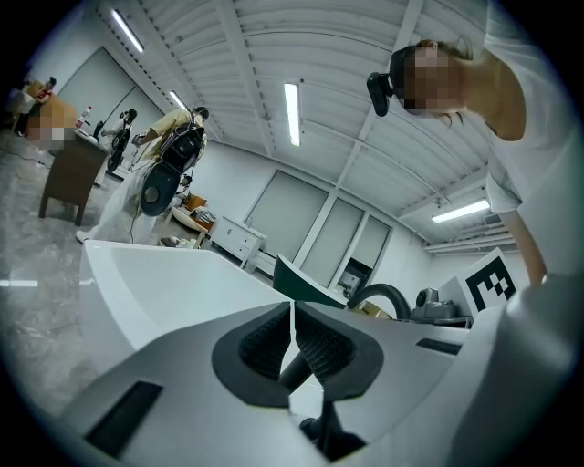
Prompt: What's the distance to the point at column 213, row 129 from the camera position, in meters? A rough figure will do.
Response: 3.15m

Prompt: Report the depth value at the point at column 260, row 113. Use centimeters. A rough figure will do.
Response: 205cm

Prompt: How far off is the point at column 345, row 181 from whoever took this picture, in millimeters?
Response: 3099mm

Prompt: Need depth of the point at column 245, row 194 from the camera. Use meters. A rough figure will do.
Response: 3.45m

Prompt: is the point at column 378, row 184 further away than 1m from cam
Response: yes

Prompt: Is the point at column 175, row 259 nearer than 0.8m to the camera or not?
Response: yes

